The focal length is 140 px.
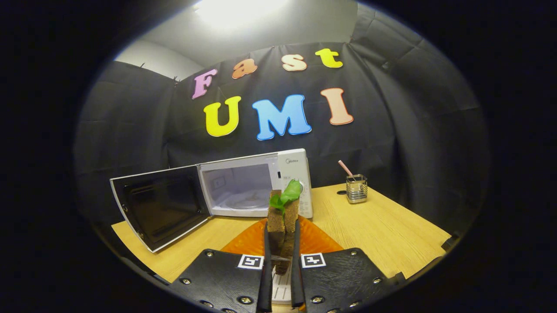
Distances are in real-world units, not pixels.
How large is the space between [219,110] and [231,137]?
26.9cm

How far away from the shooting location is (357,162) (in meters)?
0.754

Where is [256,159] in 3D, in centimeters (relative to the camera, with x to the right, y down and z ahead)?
(-7.8, -0.9, 42.0)

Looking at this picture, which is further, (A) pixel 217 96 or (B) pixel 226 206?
(A) pixel 217 96

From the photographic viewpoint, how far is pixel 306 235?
96mm

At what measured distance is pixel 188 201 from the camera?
1.297 feet

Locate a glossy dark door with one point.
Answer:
[160,204]

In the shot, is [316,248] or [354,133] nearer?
[316,248]

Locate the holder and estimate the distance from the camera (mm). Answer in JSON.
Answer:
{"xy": [357, 189], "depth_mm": 448}

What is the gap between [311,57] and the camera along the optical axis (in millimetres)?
763

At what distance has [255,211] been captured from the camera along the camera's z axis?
458 millimetres

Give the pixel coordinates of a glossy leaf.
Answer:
(290, 191)

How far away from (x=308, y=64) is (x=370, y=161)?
85.1cm

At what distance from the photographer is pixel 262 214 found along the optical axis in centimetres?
45.6

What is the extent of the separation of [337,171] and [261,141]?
0.494 metres

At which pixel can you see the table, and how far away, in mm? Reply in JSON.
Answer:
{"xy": [383, 226], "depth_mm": 250}

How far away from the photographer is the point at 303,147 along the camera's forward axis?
0.814 meters

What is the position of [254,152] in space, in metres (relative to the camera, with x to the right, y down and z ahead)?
(-0.174, -0.065, 0.866)

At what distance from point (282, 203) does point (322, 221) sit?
309 millimetres

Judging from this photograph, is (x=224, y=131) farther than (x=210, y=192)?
Yes

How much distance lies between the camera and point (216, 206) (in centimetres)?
50.6

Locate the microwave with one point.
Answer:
(261, 184)
